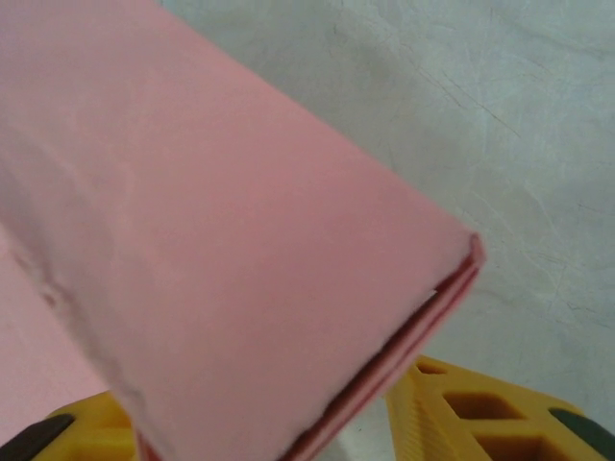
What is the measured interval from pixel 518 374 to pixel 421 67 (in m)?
0.14

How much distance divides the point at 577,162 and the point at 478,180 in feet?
0.14

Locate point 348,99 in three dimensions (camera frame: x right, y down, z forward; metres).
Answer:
(0.022, -0.065, 0.184)

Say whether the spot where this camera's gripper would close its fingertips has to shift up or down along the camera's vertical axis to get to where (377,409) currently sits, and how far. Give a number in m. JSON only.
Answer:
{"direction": "down", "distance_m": 0.033}

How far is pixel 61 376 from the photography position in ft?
0.52

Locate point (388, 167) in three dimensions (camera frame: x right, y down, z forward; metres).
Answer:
(0.039, -0.029, 0.171)

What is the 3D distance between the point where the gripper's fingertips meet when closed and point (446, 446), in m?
0.04

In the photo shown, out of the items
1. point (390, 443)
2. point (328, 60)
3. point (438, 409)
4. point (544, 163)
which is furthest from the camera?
point (328, 60)

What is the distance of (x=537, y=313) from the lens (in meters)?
0.15

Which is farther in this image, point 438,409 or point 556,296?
point 556,296

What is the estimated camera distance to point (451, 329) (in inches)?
5.91

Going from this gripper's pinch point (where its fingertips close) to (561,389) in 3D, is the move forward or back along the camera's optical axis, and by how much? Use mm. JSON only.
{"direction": "forward", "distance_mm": 48}

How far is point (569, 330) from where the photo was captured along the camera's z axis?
0.15 m

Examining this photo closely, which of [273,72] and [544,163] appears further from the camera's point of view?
[273,72]

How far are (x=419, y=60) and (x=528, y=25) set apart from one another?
0.188 ft

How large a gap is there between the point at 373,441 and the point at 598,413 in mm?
83

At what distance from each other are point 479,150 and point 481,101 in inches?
1.03

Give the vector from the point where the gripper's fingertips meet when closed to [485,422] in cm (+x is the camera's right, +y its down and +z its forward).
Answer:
(2.7, -0.5, -3.4)

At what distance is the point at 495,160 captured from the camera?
16.8 centimetres

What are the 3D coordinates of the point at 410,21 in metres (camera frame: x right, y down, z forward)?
(0.056, -0.109, 0.194)

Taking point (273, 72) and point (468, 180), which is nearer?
point (468, 180)

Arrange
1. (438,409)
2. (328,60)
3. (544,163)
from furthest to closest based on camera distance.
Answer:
(328,60) → (544,163) → (438,409)

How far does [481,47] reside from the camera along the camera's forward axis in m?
0.19

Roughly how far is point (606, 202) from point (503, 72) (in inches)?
2.97

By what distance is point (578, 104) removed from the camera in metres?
0.17

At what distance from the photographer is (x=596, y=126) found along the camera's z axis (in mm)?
169

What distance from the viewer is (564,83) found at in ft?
0.58
